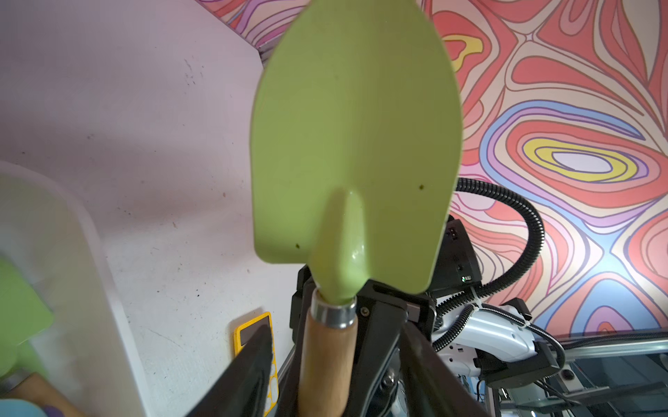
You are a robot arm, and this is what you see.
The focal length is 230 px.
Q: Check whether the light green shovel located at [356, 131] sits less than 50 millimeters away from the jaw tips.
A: No
